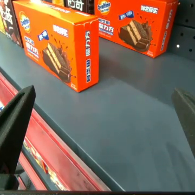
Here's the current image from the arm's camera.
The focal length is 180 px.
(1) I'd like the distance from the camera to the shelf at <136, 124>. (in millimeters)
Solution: approx. 224 millimeters
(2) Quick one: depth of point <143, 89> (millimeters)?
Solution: approx. 276 millimeters
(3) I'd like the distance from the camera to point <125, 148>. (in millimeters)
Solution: approx. 196 millimeters
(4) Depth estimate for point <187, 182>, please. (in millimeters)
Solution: approx. 172 millimeters
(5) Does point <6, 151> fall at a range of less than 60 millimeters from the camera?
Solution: no
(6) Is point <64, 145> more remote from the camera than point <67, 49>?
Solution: no
